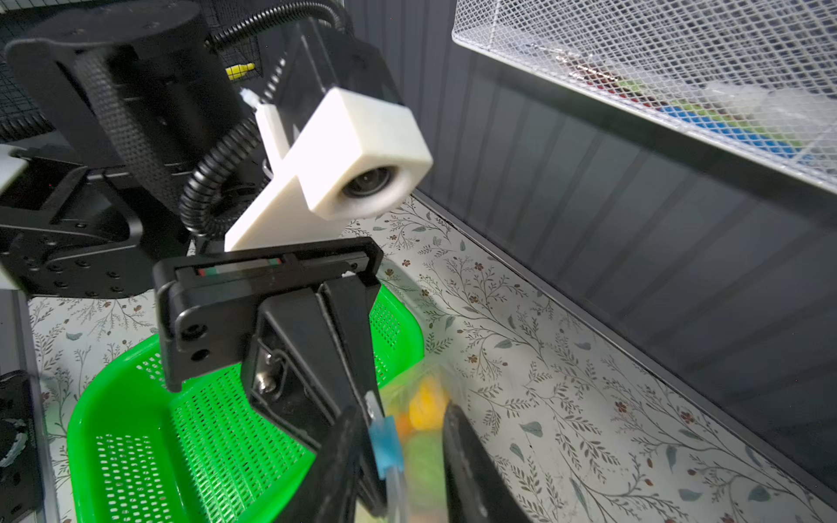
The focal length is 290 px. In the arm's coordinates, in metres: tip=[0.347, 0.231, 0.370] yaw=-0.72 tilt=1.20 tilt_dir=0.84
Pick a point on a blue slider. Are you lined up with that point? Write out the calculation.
Blue slider: at (386, 446)
Where the gripper would land if lowered straight down: (398, 431)
Offset right in the picture ≈ -0.004 m
Offset up in the picture ≈ -0.005 m
Picture right, in the arm's axes = (cos(yaw), sin(yaw)) = (cos(-0.72), sin(-0.72)) = (0.752, -0.659)
Picture up, in the arm's axes = (-sin(yaw), cos(yaw)) = (0.659, 0.752)
Move = offset right × picture right + offset up × picture up = -0.004 × (0.752, -0.659) + (-0.005) × (0.659, 0.752) = (-0.006, -0.001) m
New position = tip + move = (0.347, 0.231) + (-0.006, -0.001) = (0.341, 0.230) m
Length of the move = √((-0.006)² + (-0.001)²) = 0.006 m
Lined up (within 0.02 m)? 0.006 < 0.02, so yes
